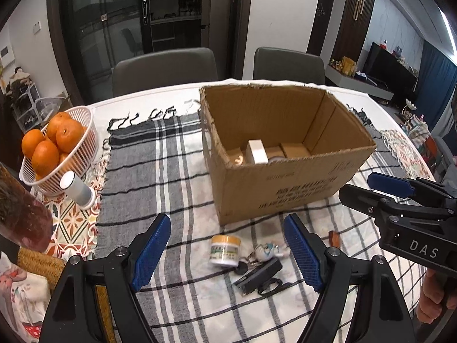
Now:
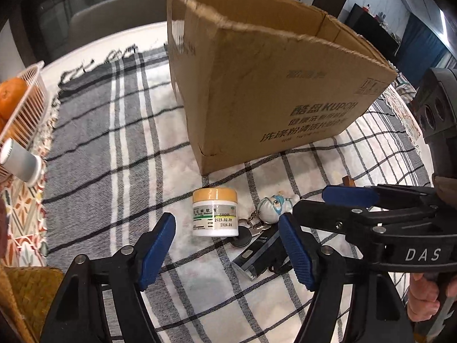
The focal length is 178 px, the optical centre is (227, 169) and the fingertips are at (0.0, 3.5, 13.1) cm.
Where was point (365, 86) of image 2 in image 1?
[338, 167]
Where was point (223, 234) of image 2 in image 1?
[228, 263]
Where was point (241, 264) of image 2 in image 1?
[237, 284]
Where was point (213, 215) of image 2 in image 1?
[222, 251]
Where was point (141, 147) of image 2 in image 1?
[179, 200]
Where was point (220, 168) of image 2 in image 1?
[233, 222]
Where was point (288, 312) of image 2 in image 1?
[269, 327]
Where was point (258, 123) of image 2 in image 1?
[254, 200]
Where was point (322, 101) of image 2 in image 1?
[299, 184]
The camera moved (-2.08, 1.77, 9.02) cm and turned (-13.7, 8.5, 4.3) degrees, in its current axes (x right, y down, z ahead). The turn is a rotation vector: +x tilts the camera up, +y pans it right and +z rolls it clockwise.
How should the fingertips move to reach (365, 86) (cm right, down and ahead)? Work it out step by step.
Match in image 1: (338, 167)
Lens distortion: too large to triangulate
Depth ≈ 11.6 cm
Right of the camera ≈ 13.2 cm
Down from the camera ≈ -7.9 cm
From the fingertips = (right, down, depth) - fingertips = (13.2, -7.9, 11.6) - (0.0, 3.5, 13.1) = (13.2, -11.4, -1.5) cm
Between the fingers? no
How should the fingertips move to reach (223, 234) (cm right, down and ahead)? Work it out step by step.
Match in image 1: (228, 263)
Lens distortion: too large to triangulate
Depth ≈ 13.0 cm
Right of the camera ≈ -0.3 cm
Down from the camera ≈ 5.0 cm
From the fingertips = (right, down, depth) - fingertips = (-0.3, 5.0, 13.0) - (0.0, 3.5, 13.1) = (-0.3, 1.5, -0.1) cm
Between the fingers? maybe
